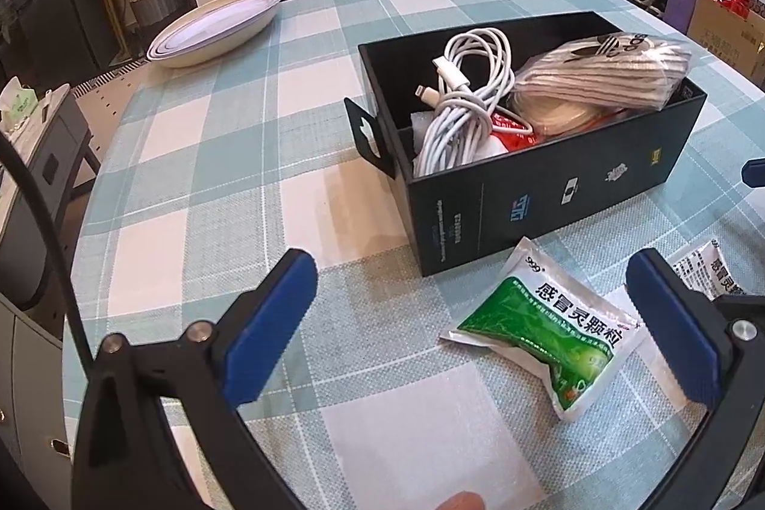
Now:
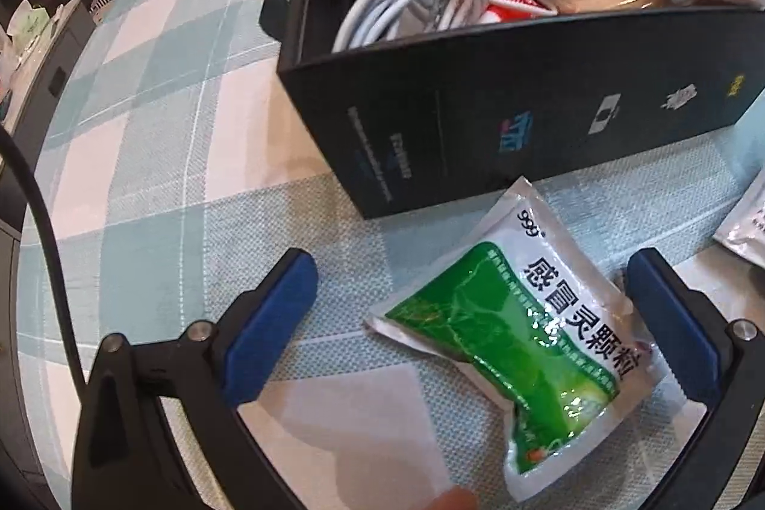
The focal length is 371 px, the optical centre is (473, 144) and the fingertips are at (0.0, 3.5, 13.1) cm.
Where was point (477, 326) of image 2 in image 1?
[517, 322]
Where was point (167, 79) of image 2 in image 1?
[222, 182]
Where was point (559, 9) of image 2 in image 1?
[533, 127]
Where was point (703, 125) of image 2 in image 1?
[640, 187]
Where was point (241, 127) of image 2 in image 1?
[310, 222]
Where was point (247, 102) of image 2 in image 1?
[310, 203]
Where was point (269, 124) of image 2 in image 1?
[333, 219]
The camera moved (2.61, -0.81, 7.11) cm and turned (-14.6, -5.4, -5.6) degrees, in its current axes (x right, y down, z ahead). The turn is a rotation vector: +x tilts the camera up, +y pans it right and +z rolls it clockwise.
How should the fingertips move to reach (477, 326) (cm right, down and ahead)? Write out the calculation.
In image 1: (517, 322)
Lens distortion: too large to triangulate
Depth by eye: about 9.2 cm
Right of the camera: about 0.1 cm
Down from the camera: about 5.0 cm
From the fingertips = (right, down, depth) - fingertips = (0.1, 5.0, 9.2) - (0.0, 3.5, 13.1) = (0.1, 1.5, -3.9) cm
Is that point where the fingertips would close? maybe
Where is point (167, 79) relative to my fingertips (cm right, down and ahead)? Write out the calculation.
In image 1: (222, 182)
Lens distortion: too large to triangulate
Depth by eye: about 16.4 cm
Right of the camera: about -18.4 cm
Down from the camera: about -3.9 cm
From the fingertips = (right, down, depth) - fingertips = (-18.4, -3.9, 16.4) - (0.0, 3.5, 13.1) = (-18.4, -7.4, 3.3) cm
Is that point where the fingertips would close? no
